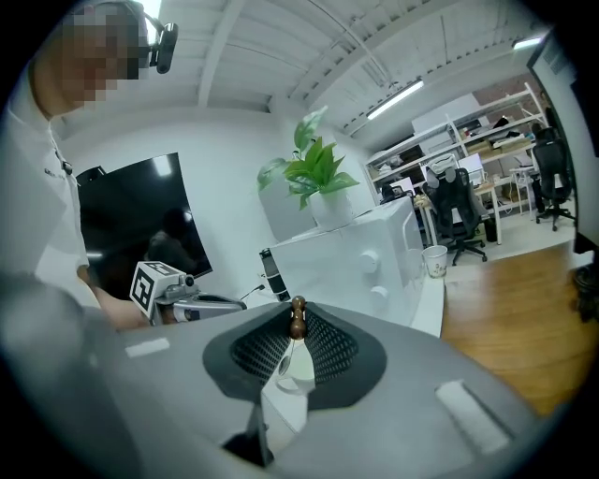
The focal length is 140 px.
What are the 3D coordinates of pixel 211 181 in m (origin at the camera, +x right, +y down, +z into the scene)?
(-0.751, -0.467, 1.046)

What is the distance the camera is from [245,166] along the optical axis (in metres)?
1.238

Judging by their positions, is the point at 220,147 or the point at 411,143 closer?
the point at 220,147

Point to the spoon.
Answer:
[297, 321]

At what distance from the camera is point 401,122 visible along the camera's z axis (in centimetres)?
244.5

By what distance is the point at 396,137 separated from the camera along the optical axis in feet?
9.735

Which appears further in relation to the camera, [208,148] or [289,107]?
[289,107]

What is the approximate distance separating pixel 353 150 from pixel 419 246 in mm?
3358

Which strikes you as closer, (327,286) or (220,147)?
(327,286)

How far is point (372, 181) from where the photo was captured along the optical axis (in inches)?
107.86

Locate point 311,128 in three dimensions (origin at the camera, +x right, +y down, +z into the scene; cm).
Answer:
(1.6, -15.7, 17.6)

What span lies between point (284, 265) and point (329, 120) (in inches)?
131.46

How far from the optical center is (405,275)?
23.0 cm

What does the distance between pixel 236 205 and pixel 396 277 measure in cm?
121.8

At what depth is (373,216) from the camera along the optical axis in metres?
0.253

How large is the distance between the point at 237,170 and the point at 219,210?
427 millimetres

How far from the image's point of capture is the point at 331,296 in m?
0.370

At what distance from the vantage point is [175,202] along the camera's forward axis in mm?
573
